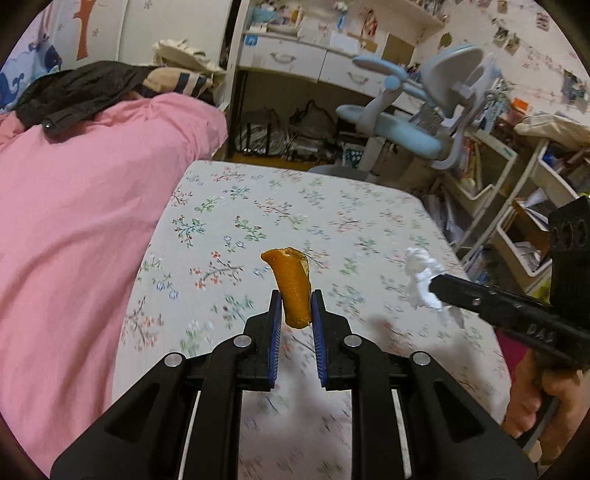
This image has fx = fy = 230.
Judging from the image, how far is the surface at column 406, row 209 from the surface at column 344, row 86? Roughly is fine.
About 914 mm
Distance of the surface at column 334, row 414 from the lens? Roughly is fine.
About 149 mm
How far is it from the surface at column 334, row 414 over to the surface at column 161, row 155? Roughly is fine.
About 432 mm
Report the depth value at the surface at column 298, row 64. Roughly is fine.
About 865 mm
How far away does the surface at column 406, row 209 sit from the point where this was shot? Roughly is fine.
About 431 mm
The surface at column 344, row 86 — depth? Roughly is fine.
About 969 mm
